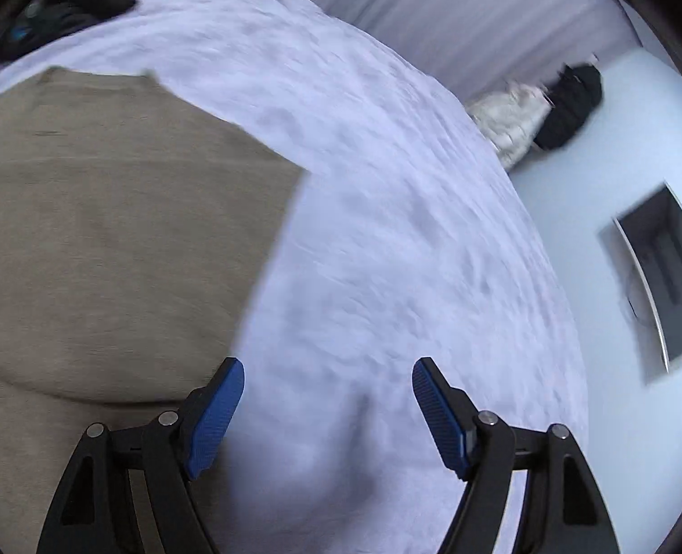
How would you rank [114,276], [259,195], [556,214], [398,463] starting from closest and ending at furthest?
[114,276], [398,463], [259,195], [556,214]

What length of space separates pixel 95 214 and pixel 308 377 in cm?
15.4

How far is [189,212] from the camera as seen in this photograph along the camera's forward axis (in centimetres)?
14.3

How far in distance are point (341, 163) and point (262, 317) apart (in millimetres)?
156

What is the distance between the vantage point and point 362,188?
0.742ft

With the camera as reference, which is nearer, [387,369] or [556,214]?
[387,369]

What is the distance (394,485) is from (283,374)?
97 millimetres

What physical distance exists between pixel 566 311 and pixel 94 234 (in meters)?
0.69

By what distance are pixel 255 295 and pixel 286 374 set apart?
0.04 metres

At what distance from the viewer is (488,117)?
3.922 ft

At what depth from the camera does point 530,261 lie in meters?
0.40

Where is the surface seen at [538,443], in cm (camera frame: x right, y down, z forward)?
(6.5, 5.2, 6.1)

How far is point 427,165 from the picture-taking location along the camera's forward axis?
32.3 cm

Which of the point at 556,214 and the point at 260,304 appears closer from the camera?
the point at 260,304

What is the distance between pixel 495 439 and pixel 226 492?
11.2cm

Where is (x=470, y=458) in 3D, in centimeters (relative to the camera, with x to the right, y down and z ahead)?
(3.8, 5.1, 6.1)

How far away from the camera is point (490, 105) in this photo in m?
1.18

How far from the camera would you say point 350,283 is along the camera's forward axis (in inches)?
6.91

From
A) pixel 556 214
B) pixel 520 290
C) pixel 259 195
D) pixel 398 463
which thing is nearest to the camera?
pixel 398 463

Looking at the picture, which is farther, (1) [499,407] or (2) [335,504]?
(1) [499,407]

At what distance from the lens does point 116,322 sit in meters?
0.10

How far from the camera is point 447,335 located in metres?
0.20

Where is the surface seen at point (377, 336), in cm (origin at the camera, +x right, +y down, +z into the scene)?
(2.3, 3.7, 16.9)
